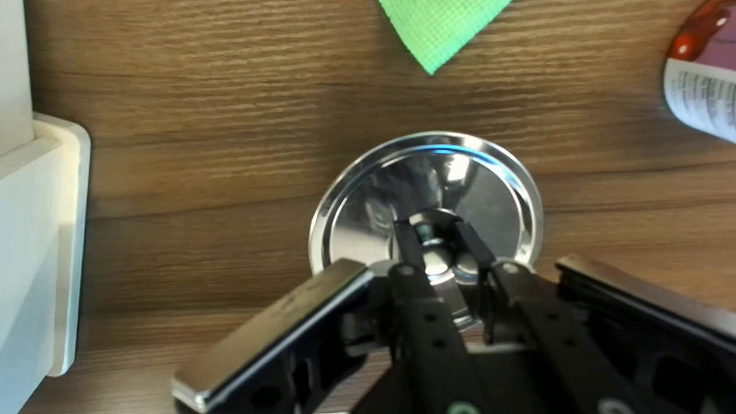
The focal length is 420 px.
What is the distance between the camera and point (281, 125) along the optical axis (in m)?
0.187

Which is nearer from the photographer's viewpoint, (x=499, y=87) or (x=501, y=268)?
(x=501, y=268)

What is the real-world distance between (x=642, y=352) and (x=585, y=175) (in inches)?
4.49

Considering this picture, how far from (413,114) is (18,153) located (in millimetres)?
155

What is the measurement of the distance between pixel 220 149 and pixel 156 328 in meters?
0.116

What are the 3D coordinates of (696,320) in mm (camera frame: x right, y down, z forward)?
(78, 27, 101)

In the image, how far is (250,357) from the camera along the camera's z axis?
0.299 ft

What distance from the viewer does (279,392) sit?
9.6cm

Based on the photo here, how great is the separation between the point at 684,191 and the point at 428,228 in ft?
0.453

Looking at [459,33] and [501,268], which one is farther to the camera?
[459,33]

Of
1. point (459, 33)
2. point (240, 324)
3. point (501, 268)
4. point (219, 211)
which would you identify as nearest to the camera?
point (501, 268)

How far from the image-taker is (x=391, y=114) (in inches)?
7.36

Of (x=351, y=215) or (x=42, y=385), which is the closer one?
(x=351, y=215)

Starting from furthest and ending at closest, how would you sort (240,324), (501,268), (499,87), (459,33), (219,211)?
(240,324)
(219,211)
(499,87)
(459,33)
(501,268)

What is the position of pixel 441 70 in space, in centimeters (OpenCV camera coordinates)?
(3.1, -5.9, 18.0)

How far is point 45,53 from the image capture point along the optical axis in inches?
6.64

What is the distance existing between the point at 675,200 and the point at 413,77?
0.490 ft

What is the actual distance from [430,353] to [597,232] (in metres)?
0.171

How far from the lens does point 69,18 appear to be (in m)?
0.164

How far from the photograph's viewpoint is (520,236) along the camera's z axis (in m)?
0.196

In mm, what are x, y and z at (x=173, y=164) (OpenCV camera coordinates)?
(-90, -20, 193)

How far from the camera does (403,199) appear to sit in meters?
0.186

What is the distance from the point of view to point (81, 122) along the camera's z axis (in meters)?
0.182
